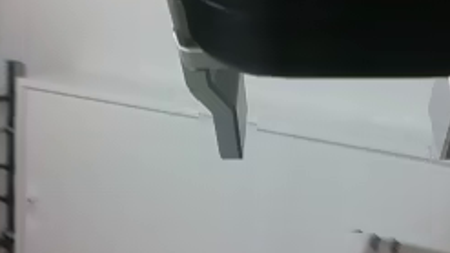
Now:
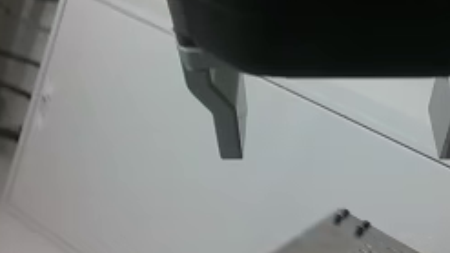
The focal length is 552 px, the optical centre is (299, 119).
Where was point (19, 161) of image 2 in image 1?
out of view
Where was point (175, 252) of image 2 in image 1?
out of view
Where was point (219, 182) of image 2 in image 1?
[225, 230]
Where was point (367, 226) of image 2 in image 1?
[396, 244]
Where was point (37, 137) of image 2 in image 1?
[31, 238]
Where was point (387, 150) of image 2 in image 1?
[368, 160]
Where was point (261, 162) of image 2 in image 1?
[259, 201]
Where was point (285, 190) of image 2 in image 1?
[287, 219]
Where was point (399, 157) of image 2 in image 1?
[380, 163]
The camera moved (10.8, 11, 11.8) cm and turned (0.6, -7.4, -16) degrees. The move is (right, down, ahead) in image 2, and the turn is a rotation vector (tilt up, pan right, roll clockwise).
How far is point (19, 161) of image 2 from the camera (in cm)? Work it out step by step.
Match in image 1: out of view, so can't triangulate
Depth by eye ≈ 156.8 cm
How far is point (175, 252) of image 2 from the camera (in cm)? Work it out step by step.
Match in image 1: out of view, so can't triangulate
Depth by eye ≈ 138.5 cm
